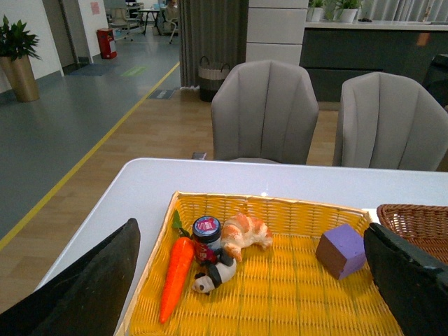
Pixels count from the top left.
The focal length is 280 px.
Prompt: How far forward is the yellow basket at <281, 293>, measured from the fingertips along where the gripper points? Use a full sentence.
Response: The fingertips would come level with the yellow basket at <281, 293> after a forward move of 20.7cm.

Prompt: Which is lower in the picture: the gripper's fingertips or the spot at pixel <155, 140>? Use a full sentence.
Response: In the picture, the gripper's fingertips appear lower than the spot at pixel <155, 140>.

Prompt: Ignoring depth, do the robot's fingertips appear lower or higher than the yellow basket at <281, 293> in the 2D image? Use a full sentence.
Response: The robot's fingertips are higher in the 2D image.

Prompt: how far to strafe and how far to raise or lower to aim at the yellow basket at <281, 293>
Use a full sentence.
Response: The gripper is lined up with the yellow basket at <281, 293> once it moves 8.2cm to the right and 31.8cm down.

